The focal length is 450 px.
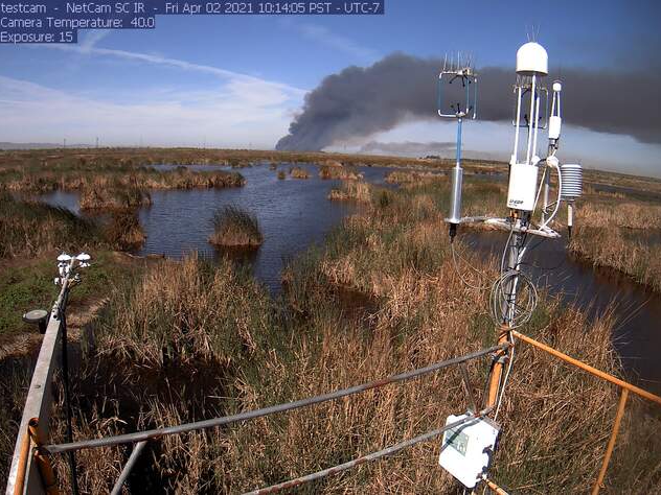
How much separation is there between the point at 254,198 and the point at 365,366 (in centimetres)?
2031

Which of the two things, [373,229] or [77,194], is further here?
[77,194]

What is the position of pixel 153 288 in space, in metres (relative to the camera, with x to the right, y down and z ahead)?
(-2.58, 0.60, 6.58)

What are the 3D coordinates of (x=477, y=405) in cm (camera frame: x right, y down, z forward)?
(134, 144, 410)

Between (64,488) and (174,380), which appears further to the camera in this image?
(174,380)

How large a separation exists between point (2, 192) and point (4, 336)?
33.4ft

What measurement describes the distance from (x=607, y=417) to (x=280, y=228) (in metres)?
12.8

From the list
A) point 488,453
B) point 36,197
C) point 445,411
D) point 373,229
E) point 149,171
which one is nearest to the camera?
point 488,453

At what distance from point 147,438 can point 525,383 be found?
145 inches

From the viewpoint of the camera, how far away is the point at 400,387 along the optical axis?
3.89 meters

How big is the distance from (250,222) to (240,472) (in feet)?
33.2

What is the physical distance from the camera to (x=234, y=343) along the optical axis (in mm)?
6163

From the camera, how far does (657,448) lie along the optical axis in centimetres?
329

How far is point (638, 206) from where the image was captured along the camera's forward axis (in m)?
21.2

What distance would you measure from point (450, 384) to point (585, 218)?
53.4 ft

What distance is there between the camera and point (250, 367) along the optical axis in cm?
458

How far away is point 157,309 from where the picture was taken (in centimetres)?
629

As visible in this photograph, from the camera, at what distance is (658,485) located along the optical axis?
3.01 meters

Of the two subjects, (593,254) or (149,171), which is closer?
(593,254)

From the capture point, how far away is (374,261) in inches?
356

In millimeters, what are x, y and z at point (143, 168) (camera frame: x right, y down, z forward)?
(-12982, -5490, 31404)

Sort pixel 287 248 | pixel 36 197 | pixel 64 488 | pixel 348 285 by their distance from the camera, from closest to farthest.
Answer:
pixel 64 488 < pixel 348 285 < pixel 287 248 < pixel 36 197

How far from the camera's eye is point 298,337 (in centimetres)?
498
